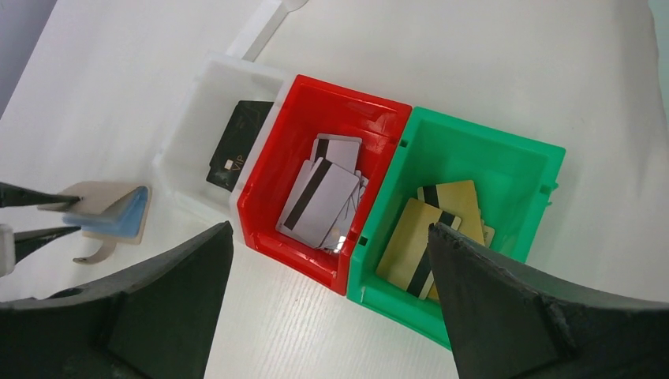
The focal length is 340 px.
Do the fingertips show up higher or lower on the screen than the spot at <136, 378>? Higher
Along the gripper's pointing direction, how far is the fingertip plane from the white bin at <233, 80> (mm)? 273 millimeters
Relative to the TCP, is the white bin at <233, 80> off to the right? No
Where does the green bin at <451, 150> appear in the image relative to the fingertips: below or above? Above
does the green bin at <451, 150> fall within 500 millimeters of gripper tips Yes
